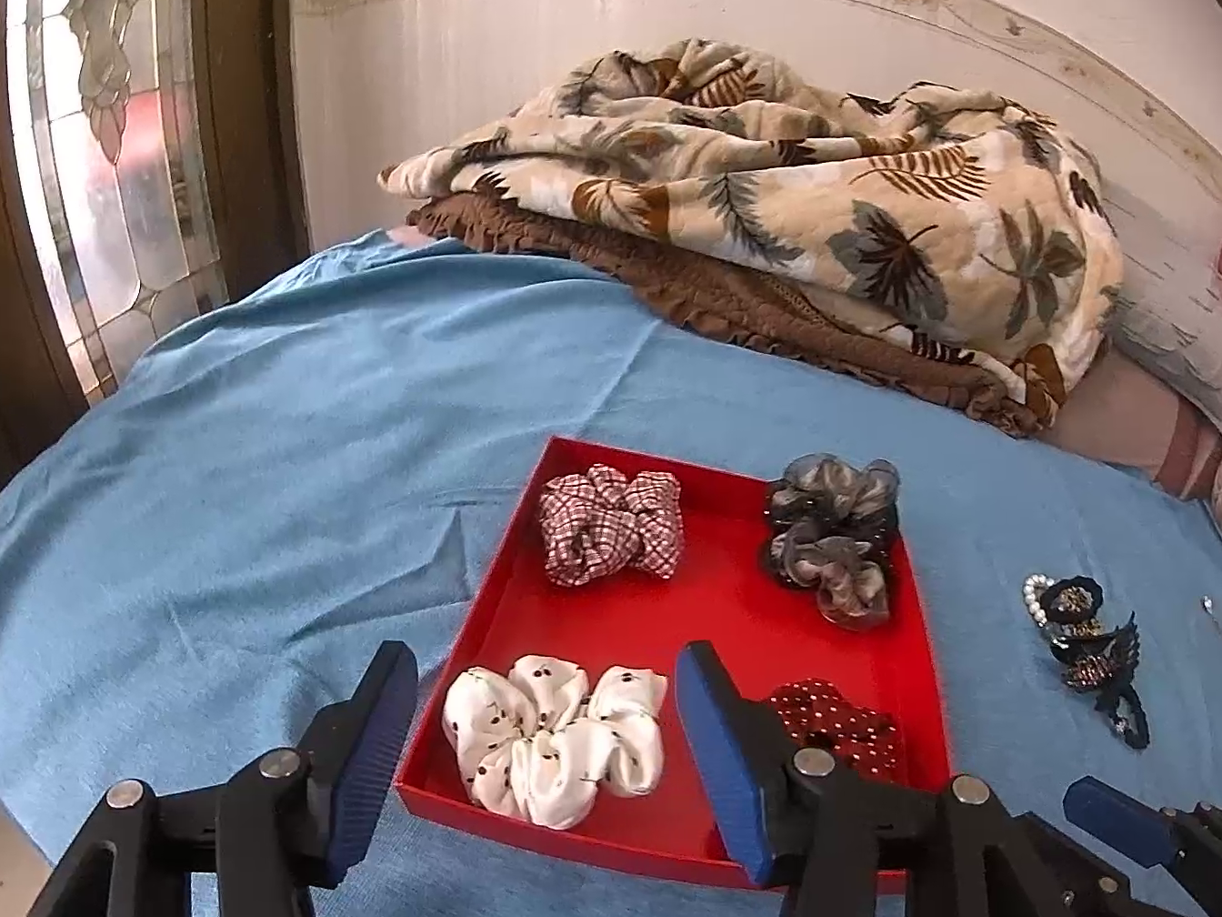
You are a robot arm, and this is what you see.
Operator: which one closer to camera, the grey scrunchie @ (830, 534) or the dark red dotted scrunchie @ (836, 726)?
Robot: the dark red dotted scrunchie
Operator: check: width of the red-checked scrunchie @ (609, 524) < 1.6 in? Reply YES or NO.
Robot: NO
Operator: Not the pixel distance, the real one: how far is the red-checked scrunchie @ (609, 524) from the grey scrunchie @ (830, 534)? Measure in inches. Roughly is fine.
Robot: 5 in
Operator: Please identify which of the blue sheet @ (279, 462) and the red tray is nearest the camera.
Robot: the red tray
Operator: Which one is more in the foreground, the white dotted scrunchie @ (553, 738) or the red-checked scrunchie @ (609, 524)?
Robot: the white dotted scrunchie
